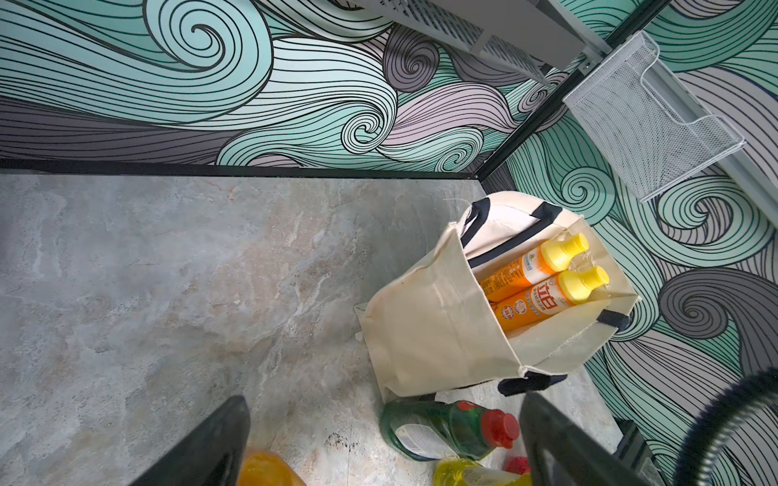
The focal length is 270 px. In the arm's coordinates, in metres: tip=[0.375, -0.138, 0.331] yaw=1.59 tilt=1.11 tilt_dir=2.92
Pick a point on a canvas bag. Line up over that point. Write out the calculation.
Canvas bag: at (439, 345)
Where the gripper would land: (270, 430)
Error right in the picture: about 0.144 m
Error up in the picture: about 0.075 m
Picture right, in the arm's axes = (cos(yaw), sin(yaw)) = (cos(1.59), sin(1.59)) = (-0.019, 1.000)
Picture up, in the arm's axes = (-sin(yaw), cos(yaw)) = (-1.000, -0.019)
Move = error right * picture right + error up * picture up = 0.144 * (-0.019, 1.000) + 0.075 * (-1.000, -0.019) = (-0.078, 0.143) m
Goal = tip + move = (0.375, -0.138) + (-0.078, 0.143) = (0.297, 0.005) m
Length of the move = sqrt((-0.078)^2 + 0.143^2) = 0.163 m
Lined up to begin with (within 0.02 m)? 0.163 >= 0.02, so no
